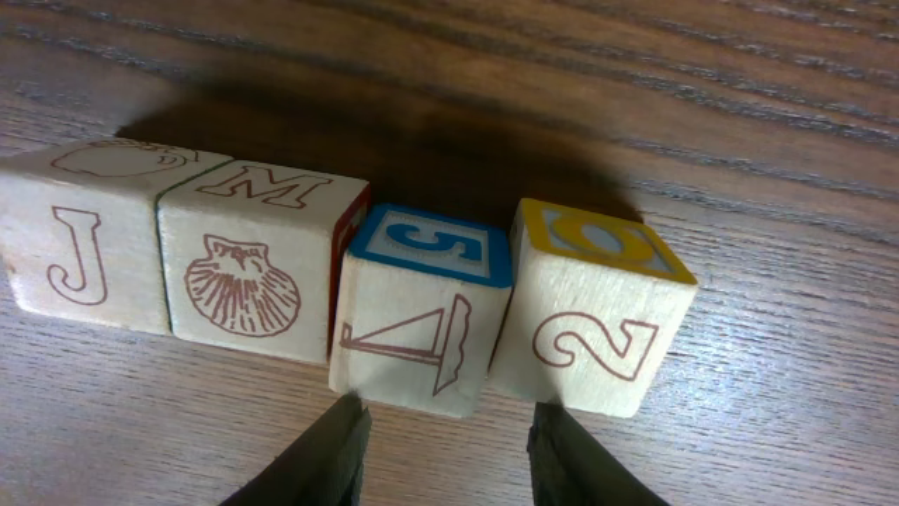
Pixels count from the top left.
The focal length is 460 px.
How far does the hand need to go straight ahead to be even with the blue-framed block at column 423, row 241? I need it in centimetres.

The blue-framed block at column 423, row 241 is 0.8 centimetres ahead.

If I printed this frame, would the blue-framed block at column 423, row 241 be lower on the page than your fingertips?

No.

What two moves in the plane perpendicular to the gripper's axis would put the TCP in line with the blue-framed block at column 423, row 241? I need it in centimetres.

Go 0.4 centimetres to the left and 3.7 centimetres up.

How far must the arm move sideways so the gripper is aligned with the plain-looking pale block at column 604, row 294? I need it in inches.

That's 1.1 inches to the right.

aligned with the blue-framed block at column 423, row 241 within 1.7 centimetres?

No.

